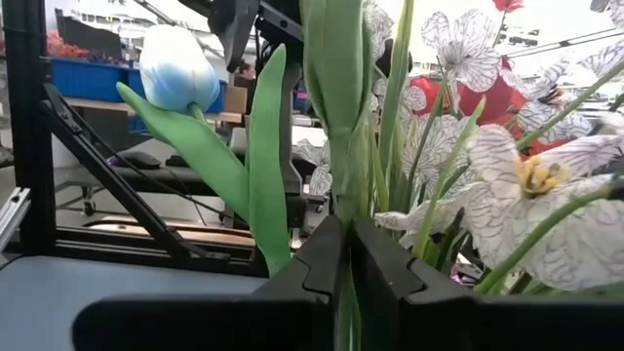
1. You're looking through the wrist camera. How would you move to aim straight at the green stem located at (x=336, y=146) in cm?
0.3 left, 2.6 up
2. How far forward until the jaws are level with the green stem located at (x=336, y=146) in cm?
1.4
